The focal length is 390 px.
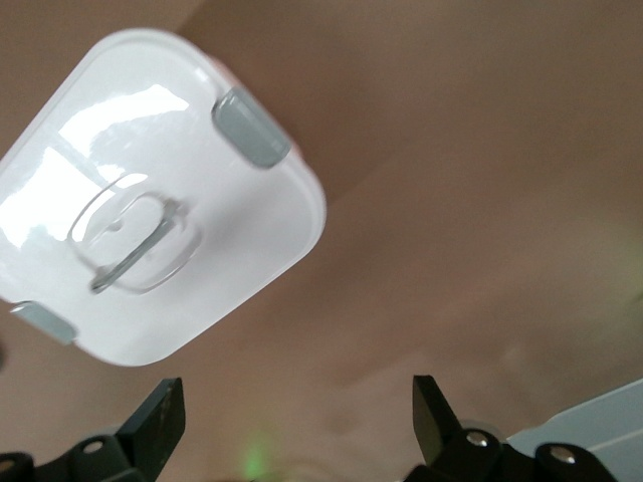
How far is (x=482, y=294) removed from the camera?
58.8 centimetres

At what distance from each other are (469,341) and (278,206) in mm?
452

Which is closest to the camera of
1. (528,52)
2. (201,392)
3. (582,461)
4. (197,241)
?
(582,461)

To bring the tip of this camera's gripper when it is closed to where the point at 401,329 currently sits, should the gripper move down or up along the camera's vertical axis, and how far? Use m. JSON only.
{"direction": "down", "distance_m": 0.080}

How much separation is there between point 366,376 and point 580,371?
37.7 cm

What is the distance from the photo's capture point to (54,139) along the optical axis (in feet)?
1.03

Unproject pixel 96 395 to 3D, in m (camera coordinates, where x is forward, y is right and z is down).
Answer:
(0.707, -0.416, 0.280)

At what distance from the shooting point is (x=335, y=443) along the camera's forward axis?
30.69 inches

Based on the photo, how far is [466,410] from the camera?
728 mm

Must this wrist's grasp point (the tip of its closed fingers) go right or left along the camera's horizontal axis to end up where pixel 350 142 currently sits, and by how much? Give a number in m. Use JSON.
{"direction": "right", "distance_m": 0.043}

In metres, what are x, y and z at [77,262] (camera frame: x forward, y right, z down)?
(0.376, -0.240, 0.020)

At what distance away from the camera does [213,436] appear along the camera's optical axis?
0.77m

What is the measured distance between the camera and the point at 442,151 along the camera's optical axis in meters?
0.48

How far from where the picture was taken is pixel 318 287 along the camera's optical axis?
582 millimetres

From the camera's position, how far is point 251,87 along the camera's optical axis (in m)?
0.44

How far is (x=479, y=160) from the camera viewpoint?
0.48 metres

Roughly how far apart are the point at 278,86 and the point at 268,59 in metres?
0.03

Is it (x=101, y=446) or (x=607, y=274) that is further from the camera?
(x=607, y=274)

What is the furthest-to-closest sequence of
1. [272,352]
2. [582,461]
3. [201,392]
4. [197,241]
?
[201,392], [272,352], [197,241], [582,461]

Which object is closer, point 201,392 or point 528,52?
point 528,52

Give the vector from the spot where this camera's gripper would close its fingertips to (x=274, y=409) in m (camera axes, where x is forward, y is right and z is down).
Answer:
(0.560, -0.080, 0.252)

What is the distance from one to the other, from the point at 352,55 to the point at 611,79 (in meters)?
0.29

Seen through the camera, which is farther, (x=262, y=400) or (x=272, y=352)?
(x=262, y=400)

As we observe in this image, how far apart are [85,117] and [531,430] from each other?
892mm

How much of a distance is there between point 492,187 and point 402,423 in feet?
1.61

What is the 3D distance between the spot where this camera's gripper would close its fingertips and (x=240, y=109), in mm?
219

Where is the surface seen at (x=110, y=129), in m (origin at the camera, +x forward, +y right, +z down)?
(0.309, -0.171, -0.091)
